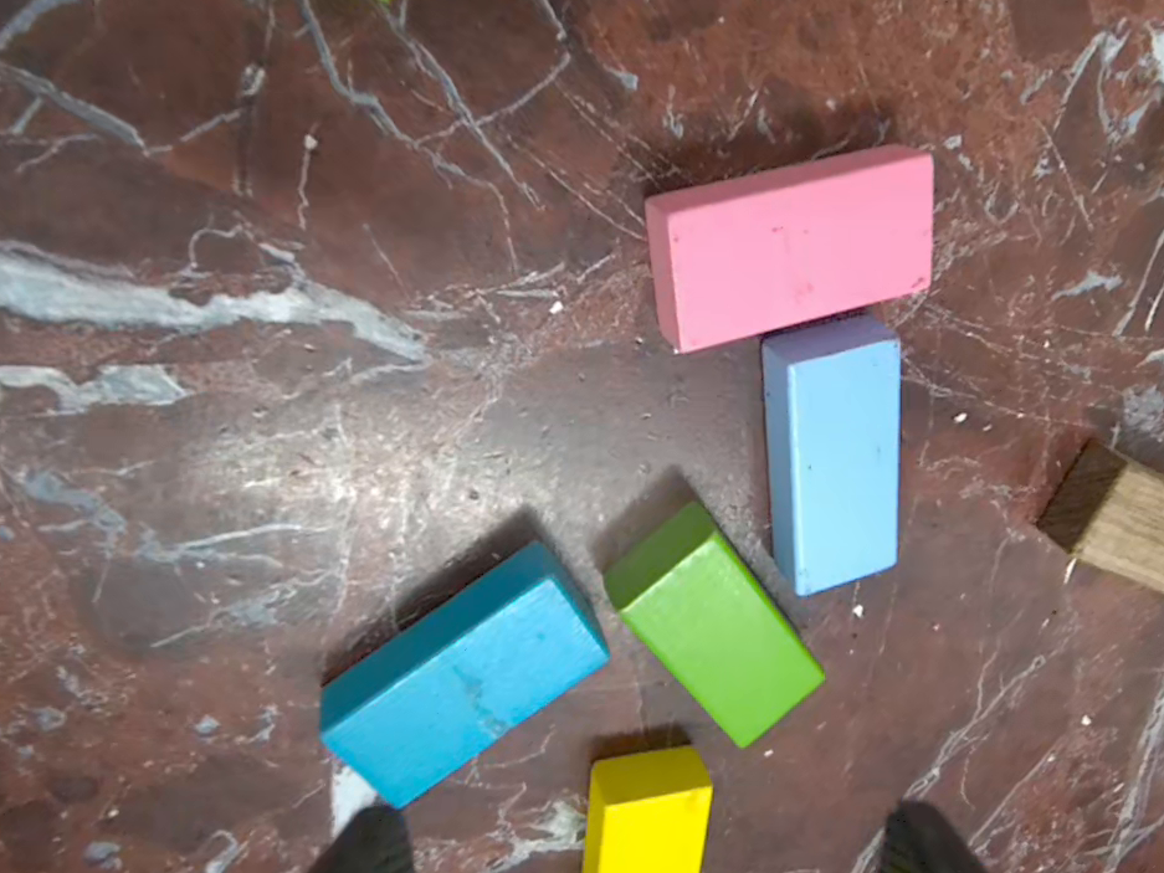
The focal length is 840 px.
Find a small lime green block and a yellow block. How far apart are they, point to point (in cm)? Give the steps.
Small lime green block: at (690, 599), depth ≈ 19.8 cm
Yellow block: at (647, 795), depth ≈ 21.8 cm
Gap in the image plane ≈ 5.4 cm
Depth gap = 21.8 − 19.8 = 2.0 cm
Total distance = √(gap in the image plane² + depth gap²) = √(5.4² + 2.0²) = 5.8 cm
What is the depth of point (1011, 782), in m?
0.29
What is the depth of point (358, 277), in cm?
16.2
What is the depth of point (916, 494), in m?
0.23
